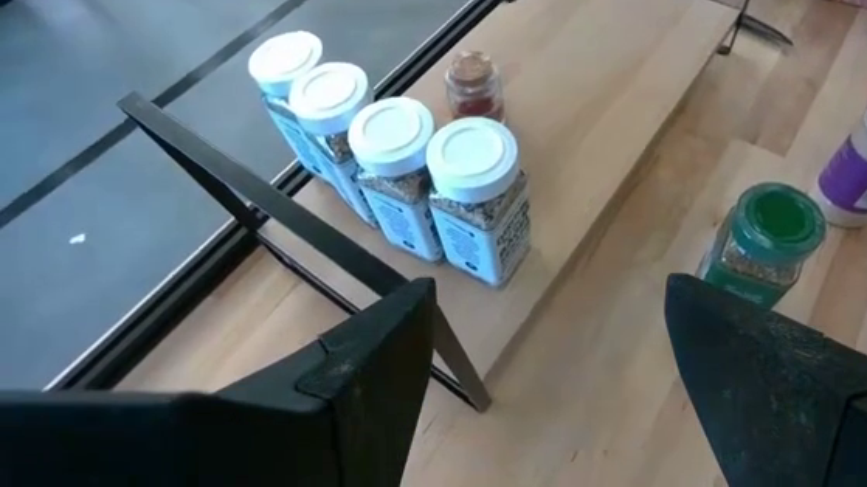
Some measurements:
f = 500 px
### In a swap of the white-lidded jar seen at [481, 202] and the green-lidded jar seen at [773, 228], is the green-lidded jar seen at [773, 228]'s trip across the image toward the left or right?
Left.

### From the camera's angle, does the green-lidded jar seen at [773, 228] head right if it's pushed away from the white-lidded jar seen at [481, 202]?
Yes.

